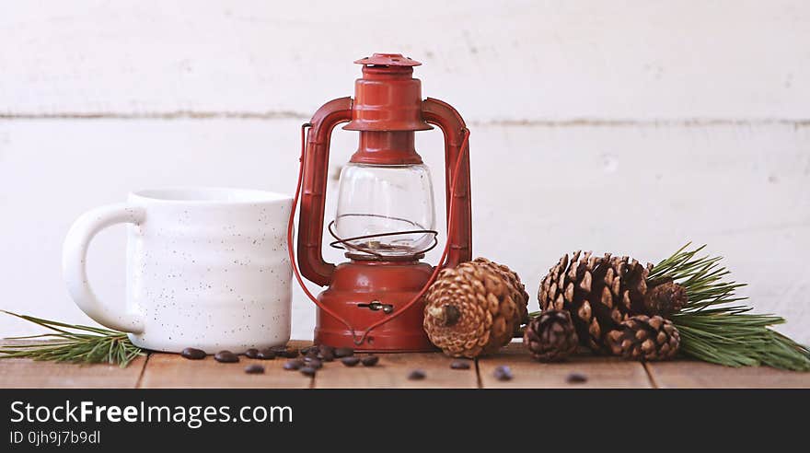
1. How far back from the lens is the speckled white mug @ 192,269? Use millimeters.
1013
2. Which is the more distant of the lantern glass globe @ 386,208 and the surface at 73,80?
surface at 73,80
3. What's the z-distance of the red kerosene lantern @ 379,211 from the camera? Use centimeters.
106.7
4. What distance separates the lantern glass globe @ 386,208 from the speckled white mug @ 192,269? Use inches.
5.1
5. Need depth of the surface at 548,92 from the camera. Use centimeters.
137.6
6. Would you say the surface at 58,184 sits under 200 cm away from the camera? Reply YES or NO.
YES
